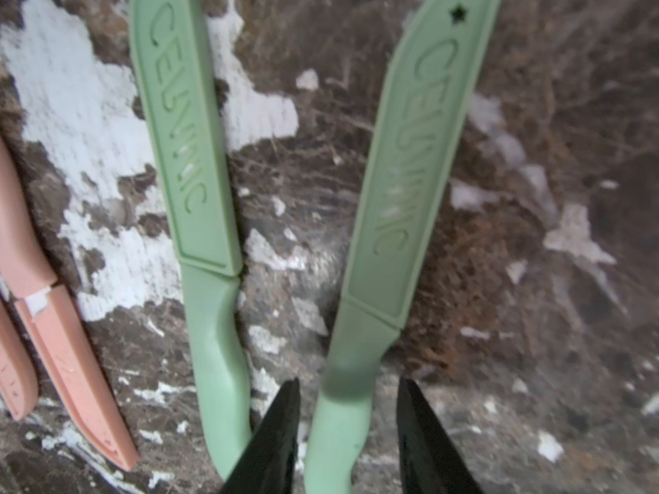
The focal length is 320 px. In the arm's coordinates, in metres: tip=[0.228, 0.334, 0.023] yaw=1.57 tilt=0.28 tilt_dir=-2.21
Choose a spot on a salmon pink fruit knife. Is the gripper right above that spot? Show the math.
Salmon pink fruit knife: at (34, 284)
Where the gripper would land: (349, 392)
Error right in the picture ≈ -0.116 m
Error up in the picture ≈ 0.021 m
Picture right, in the arm's axes = (cos(yaw), sin(yaw)) = (cos(1.57), sin(1.57)) = (0.001, 1.000)
Picture up, in the arm's axes = (-sin(yaw), cos(yaw)) = (-1.000, 0.001)
Move = error right × picture right + error up × picture up = -0.116 × (0.001, 1.000) + 0.021 × (-1.000, 0.001) = (-0.021, -0.116) m
New position = tip + move = (0.228, 0.334) + (-0.021, -0.116) = (0.207, 0.218) m
Distance to move = √((-0.021)² + (-0.116)²) = 0.118 m
Lined up (within 0.02 m)? 0.118 ≥ 0.02, so no
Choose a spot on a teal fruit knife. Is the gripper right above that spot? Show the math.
Teal fruit knife: at (437, 61)
Where the gripper would land: (349, 392)
Error right in the picture ≈ 0.018 m
Error up in the picture ≈ 0.087 m
Picture right, in the arm's axes = (cos(yaw), sin(yaw)) = (cos(1.57), sin(1.57)) = (0.001, 1.000)
Picture up, in the arm's axes = (-sin(yaw), cos(yaw)) = (-1.000, 0.001)
Move = error right × picture right + error up × picture up = 0.018 × (0.001, 1.000) + 0.087 × (-1.000, 0.001) = (-0.087, 0.018) m
New position = tip + move = (0.228, 0.334) + (-0.087, 0.018) = (0.141, 0.352) m
Distance to move = √((-0.087)² + 0.018²) = 0.089 m
Lined up (within 0.02 m)? 0.089 ≥ 0.02, so no
